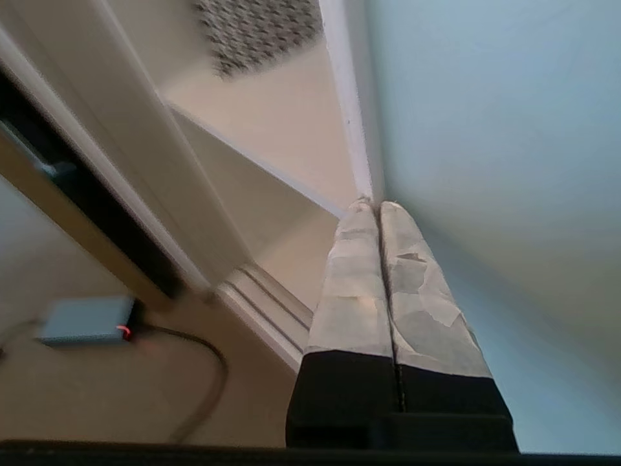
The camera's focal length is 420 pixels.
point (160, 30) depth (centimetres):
63
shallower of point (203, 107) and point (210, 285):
point (203, 107)
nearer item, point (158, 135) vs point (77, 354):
point (158, 135)
